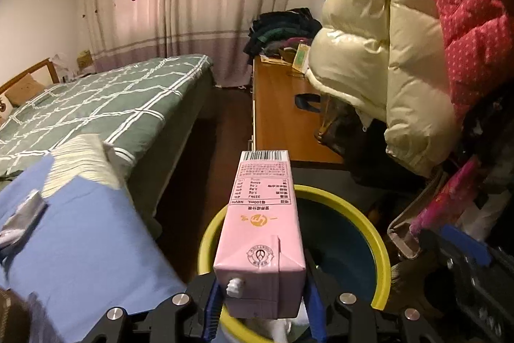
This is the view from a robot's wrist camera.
How wide does the pink carton measure? Round it. Reply in plain English.
A grasp on the pink carton requires a jaw opening of about 4 cm.
